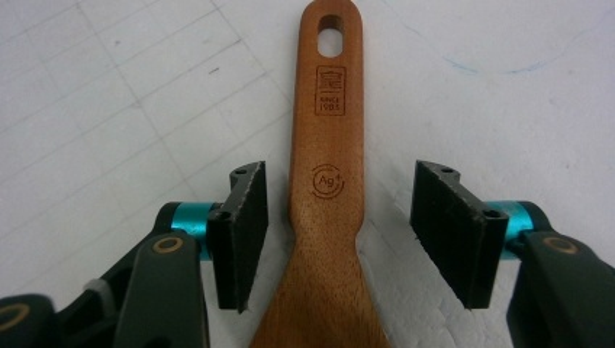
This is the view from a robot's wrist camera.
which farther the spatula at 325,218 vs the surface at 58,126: the surface at 58,126
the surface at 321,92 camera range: 11.1 centimeters
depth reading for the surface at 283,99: 12.2 centimeters
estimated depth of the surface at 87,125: 12.1 centimeters
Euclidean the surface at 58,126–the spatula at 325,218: 10.9 centimeters
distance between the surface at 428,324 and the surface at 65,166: 13.9 centimeters
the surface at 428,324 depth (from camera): 9.9 centimeters
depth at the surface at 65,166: 11.7 centimeters
